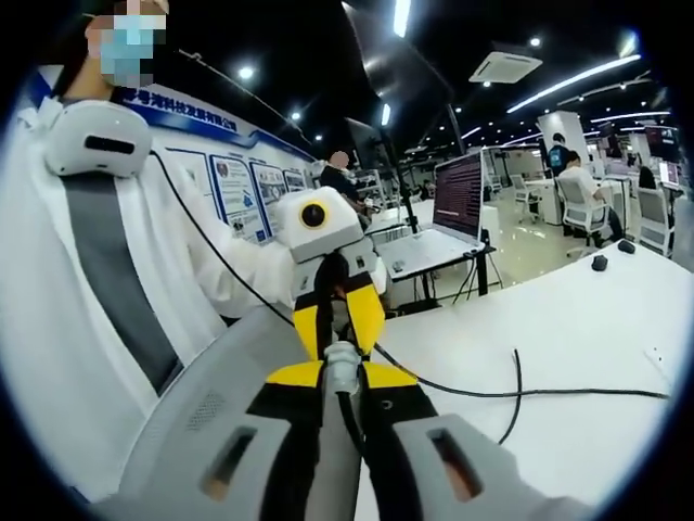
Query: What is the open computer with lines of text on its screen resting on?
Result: It is resting on a small stand with a dark edge.
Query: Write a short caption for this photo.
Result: A gripper holds a cable connector above a white table in a busy open-plan office.
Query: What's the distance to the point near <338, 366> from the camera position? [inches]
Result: 4.5 inches.
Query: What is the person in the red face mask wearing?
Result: The mask is blue; they wear white.
